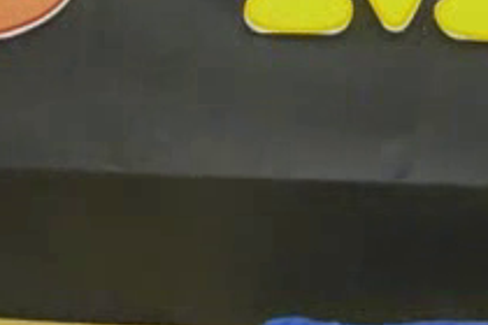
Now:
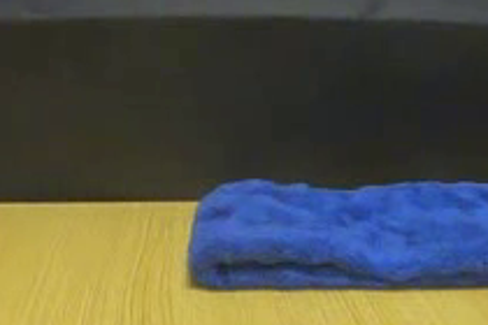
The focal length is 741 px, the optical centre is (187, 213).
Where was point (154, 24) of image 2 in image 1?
[217, 179]
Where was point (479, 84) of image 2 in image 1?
out of view
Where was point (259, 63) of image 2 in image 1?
[304, 215]
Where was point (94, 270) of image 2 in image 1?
out of view
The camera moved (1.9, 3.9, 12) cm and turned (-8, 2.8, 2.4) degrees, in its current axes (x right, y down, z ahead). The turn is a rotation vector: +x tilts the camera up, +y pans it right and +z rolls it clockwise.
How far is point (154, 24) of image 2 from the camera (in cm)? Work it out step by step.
Same point in image 1: (217, 179)
Lens distortion: too large to triangulate
Depth ≈ 60.2 cm
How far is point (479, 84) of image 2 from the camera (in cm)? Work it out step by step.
Same point in image 1: out of view, so can't triangulate
Depth ≈ 61.0 cm
